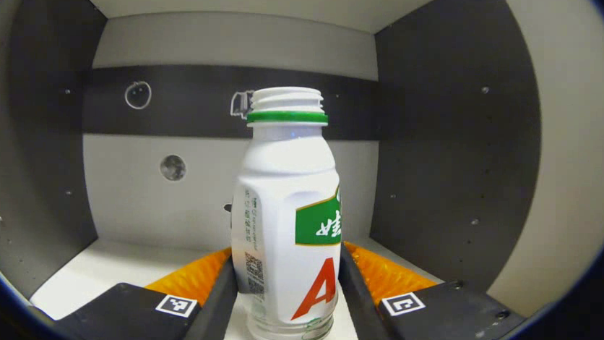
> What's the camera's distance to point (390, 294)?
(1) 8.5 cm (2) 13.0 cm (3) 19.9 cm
(1) 8.5 cm
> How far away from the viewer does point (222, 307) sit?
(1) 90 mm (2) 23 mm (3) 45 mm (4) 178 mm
(1) 90 mm
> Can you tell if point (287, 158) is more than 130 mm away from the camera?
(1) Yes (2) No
(2) No
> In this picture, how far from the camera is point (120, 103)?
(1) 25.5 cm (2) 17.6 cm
(1) 25.5 cm
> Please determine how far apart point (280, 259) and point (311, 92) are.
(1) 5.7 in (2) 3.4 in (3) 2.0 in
(2) 3.4 in
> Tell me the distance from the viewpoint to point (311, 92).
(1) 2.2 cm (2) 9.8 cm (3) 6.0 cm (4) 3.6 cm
(2) 9.8 cm
